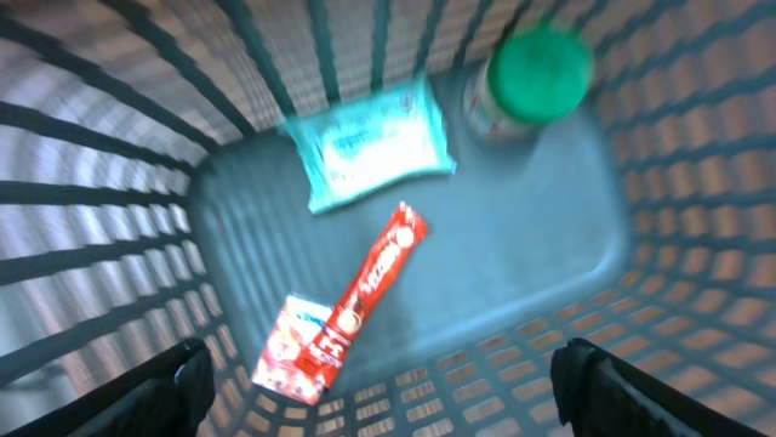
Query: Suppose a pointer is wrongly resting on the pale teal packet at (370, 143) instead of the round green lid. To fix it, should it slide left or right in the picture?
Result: right
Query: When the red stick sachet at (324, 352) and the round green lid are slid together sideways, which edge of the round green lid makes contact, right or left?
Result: left
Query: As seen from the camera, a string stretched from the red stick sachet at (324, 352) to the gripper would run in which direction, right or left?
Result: right
